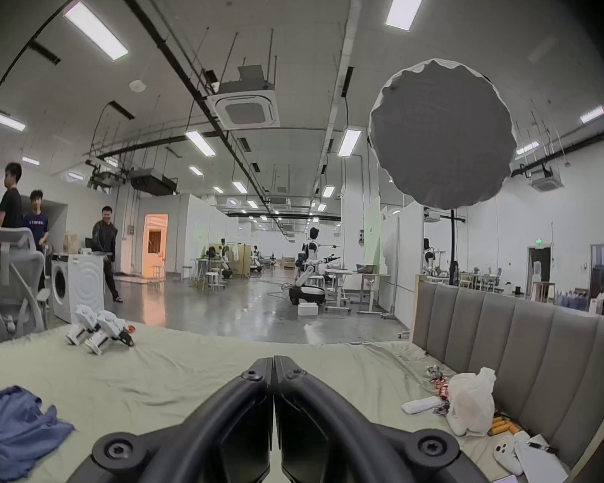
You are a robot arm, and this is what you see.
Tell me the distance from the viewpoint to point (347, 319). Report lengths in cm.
336.5 cm

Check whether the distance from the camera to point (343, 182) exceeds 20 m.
nope

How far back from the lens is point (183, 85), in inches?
161.4 in

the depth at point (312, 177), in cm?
826.3 cm

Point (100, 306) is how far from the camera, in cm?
192.5 cm

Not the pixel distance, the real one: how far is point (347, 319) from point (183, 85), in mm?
6398 mm

